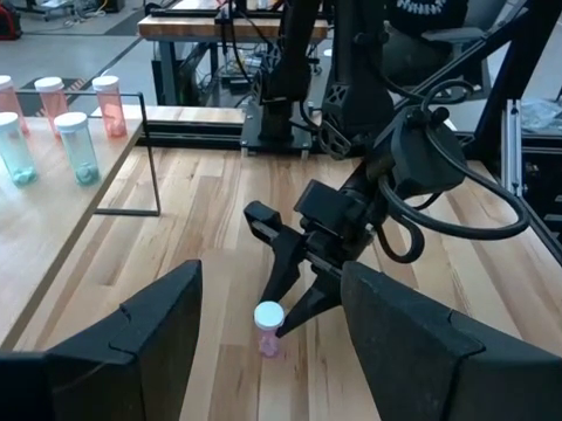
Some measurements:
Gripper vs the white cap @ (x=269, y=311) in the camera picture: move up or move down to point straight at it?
down
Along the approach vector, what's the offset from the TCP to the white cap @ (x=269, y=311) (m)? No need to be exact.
0.20
